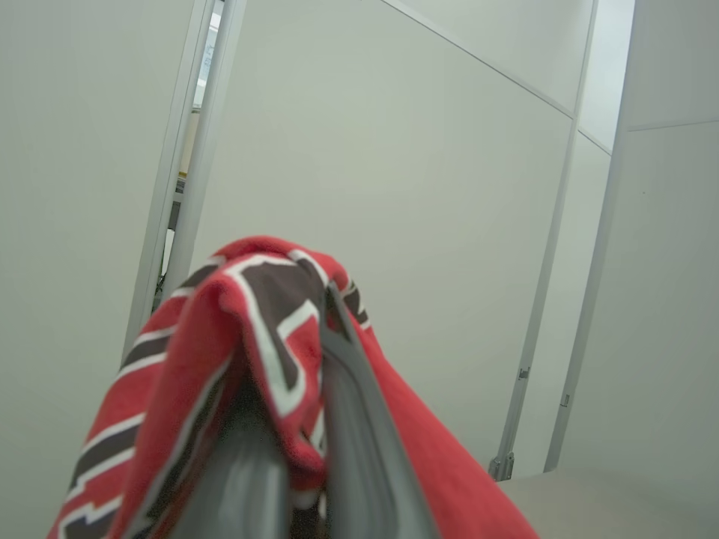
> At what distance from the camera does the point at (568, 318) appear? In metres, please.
I'd say 1.170 metres.
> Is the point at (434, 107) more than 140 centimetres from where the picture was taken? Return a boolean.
false
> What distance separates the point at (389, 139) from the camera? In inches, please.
Close to 32.0 inches.
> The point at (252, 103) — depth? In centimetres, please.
Estimated at 62.2 centimetres.
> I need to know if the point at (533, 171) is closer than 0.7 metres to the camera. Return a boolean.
false
